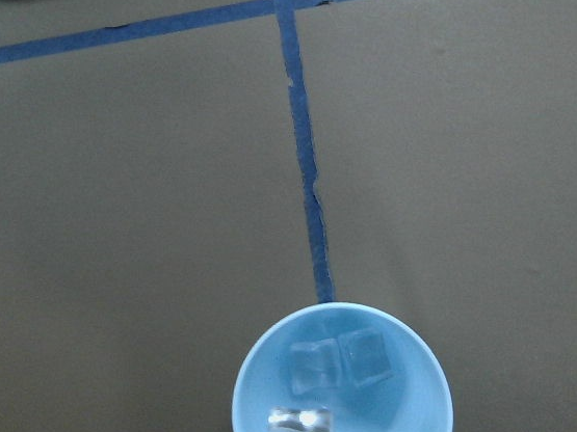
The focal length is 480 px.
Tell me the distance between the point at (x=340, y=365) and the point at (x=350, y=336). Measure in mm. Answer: 16
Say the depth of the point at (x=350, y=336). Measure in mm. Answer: 242
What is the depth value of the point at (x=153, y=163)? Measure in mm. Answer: 267
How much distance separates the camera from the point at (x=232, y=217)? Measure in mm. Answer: 261
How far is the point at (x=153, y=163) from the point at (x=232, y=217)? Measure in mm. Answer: 54
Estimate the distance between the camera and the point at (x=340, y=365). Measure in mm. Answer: 244
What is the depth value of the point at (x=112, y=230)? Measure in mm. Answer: 267
